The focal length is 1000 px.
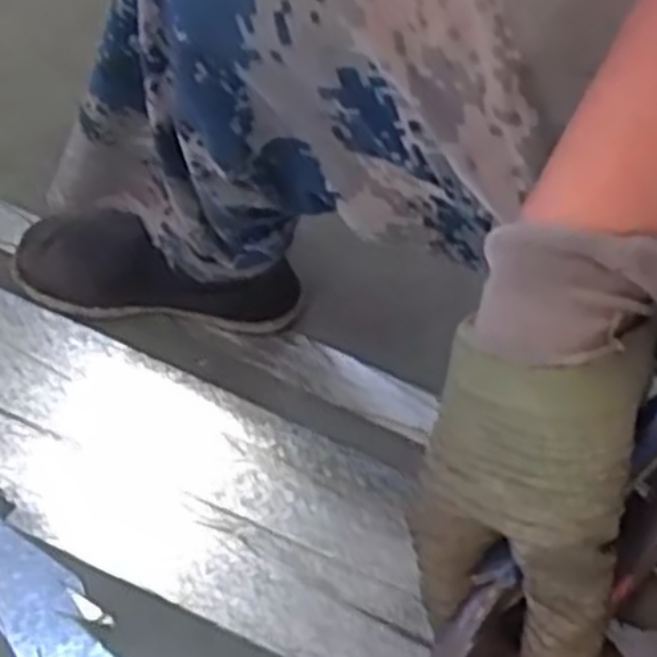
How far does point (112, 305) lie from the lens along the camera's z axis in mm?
888

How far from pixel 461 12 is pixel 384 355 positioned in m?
0.533

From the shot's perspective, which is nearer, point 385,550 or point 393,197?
point 393,197

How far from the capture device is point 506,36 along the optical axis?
0.413 metres

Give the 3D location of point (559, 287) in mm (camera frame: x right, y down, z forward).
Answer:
(72, -13, 315)

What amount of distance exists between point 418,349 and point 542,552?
0.612 m

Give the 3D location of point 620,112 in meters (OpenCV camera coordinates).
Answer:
(0.091, -0.067, 0.314)

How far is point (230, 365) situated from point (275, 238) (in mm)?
193

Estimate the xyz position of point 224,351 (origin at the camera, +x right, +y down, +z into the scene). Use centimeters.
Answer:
(-9.2, 2.0, 88.9)

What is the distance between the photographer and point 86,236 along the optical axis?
86.9cm

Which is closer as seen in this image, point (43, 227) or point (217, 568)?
point (217, 568)

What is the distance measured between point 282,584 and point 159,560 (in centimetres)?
10.1

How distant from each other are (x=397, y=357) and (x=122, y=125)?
37.7 centimetres

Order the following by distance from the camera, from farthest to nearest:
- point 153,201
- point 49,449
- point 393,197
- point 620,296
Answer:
point 49,449 > point 153,201 > point 393,197 > point 620,296

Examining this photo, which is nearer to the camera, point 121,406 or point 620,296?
point 620,296

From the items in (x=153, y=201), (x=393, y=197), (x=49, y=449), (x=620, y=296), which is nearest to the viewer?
(x=620, y=296)

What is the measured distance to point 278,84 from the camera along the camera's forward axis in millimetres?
455

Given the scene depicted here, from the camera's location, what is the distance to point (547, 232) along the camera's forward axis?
31.7cm

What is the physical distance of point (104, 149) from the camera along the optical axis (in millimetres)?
694

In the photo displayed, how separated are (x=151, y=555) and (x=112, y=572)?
0.035 m

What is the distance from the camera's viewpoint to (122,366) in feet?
2.897

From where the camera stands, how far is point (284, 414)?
2.827 feet

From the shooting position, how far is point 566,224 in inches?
12.42
